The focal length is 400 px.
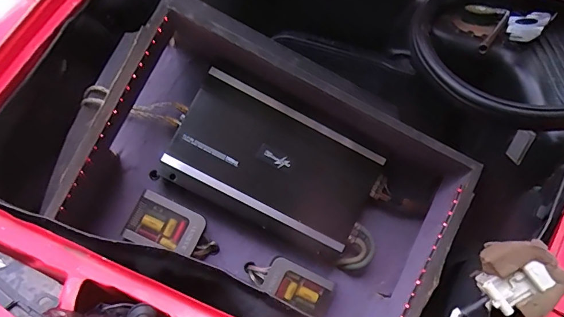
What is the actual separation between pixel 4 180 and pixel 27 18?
0.309 meters

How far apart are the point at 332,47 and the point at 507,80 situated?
372 mm

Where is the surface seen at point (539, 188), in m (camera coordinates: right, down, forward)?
(0.350, 0.041, 0.550)

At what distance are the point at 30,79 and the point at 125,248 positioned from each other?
0.394 metres

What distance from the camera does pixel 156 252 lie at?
44.1cm

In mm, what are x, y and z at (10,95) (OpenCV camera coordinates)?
(-428, -100, 616)

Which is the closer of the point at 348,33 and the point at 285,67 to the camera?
the point at 285,67

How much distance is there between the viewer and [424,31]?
60.2 cm

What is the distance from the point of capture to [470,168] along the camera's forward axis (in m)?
0.648

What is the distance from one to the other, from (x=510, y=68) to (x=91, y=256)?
2.020 ft

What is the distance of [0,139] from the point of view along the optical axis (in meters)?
0.598

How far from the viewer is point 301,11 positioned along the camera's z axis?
100.6 centimetres

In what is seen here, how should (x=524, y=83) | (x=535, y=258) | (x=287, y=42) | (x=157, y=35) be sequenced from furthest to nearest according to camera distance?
(x=287, y=42) > (x=157, y=35) > (x=524, y=83) > (x=535, y=258)

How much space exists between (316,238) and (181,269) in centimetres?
31.5

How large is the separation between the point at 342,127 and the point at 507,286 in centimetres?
53.7

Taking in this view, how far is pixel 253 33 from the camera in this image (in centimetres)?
77.9

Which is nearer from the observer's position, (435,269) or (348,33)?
(435,269)

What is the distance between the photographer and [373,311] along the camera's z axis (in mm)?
694

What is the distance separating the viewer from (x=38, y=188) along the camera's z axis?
67.1 centimetres

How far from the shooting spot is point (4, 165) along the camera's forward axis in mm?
617

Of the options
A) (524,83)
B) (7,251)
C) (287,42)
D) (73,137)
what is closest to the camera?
(7,251)

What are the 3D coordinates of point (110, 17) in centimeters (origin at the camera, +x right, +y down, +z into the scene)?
(-39.0, -32.0, 89.5)

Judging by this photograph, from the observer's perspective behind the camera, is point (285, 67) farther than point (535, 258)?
Yes
